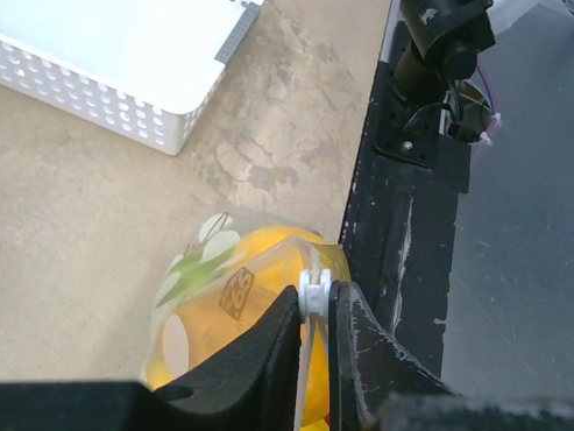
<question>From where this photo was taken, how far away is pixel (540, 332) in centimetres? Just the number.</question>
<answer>46.2</answer>
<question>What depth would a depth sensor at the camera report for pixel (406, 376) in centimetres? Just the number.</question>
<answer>7.9</answer>
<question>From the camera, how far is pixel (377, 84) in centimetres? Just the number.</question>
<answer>55.4</answer>
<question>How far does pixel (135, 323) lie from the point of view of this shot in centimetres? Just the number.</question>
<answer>40.4</answer>
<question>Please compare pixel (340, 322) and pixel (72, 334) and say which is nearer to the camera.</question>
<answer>pixel (340, 322)</answer>
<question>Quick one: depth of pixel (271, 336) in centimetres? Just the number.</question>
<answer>10.1</answer>
